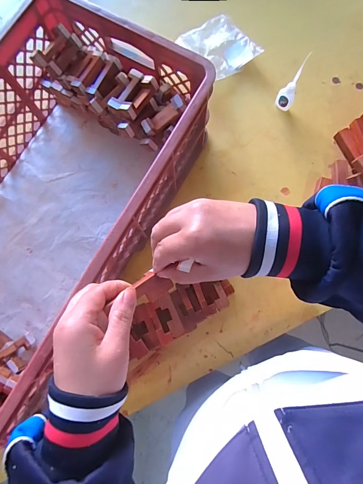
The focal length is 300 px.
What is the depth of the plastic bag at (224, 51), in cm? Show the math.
Endpoints: (191, 29), (238, 71)
Real size: about 13.2 cm
Size in pixels = sqrt((238 - 191)^2 + (71 - 29)^2) = 63 px
Distance = focal length * real size / size in pixels = 300 * 13.2 / 63 = 62.9 cm
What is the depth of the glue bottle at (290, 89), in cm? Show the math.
Endpoints: (311, 51), (281, 110)
Real size: about 12.5 cm
Size in pixels = sqrt((311 - 281)^2 + (110 - 51)^2) = 66 px
Distance = focal length * real size / size in pixels = 300 * 12.5 / 66 = 56.8 cm
